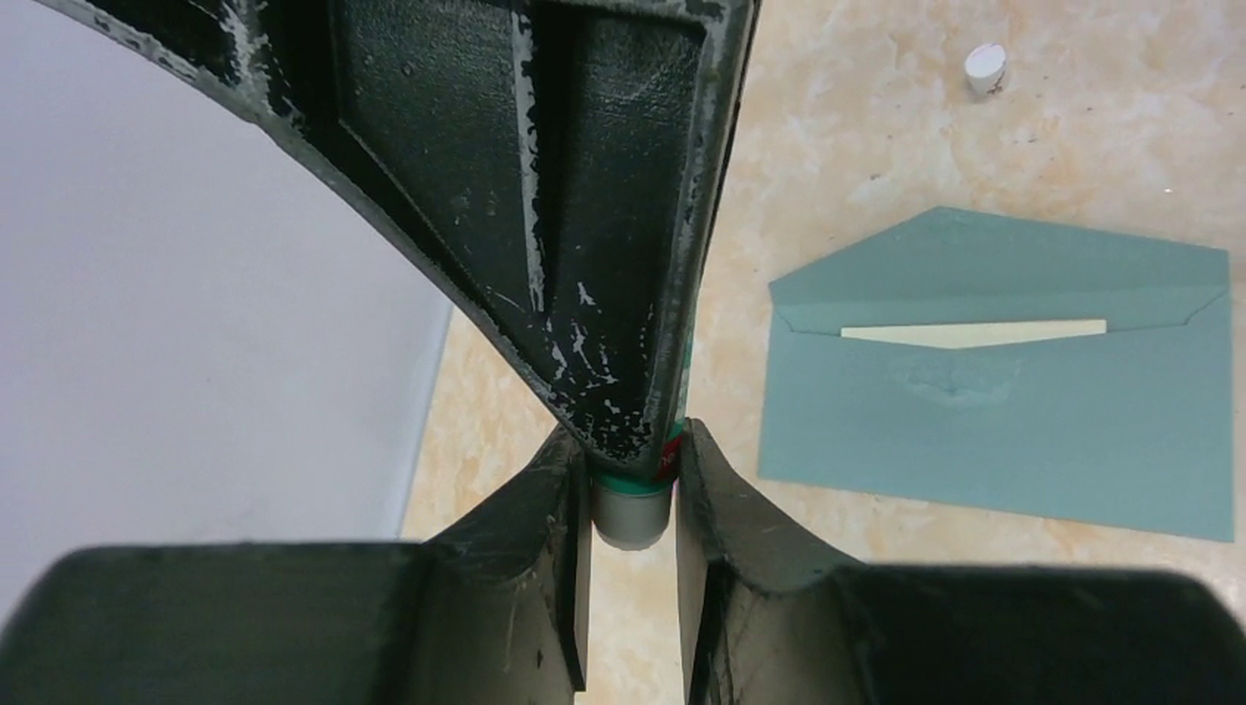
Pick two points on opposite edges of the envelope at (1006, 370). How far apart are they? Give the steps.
True size: about 15.1 cm
Edges: (988, 509), (1027, 221)
Size in the image = sqrt((1027 - 988)^2 + (509 - 221)^2) = 291 px
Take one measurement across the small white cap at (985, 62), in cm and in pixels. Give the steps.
True size: about 2.6 cm
Edges: (985, 44), (985, 94)
Size in the image = 94 - 44 = 50 px
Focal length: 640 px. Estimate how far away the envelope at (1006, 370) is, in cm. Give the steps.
Depth = focal length * true size / size in the image = 640 * 15.1 / 291 = 33.2 cm
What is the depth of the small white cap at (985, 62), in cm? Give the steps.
Depth = focal length * true size / size in the image = 640 * 2.6 / 50 = 33.3 cm
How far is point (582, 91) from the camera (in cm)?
7.7
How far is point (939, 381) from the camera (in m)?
0.34
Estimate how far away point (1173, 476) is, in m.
0.28
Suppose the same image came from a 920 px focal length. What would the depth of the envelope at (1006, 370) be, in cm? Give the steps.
Depth = focal length * true size / size in the image = 920 * 15.1 / 291 = 47.7 cm
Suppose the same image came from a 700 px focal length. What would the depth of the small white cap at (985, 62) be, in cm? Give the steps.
Depth = focal length * true size / size in the image = 700 * 2.6 / 50 = 36.4 cm
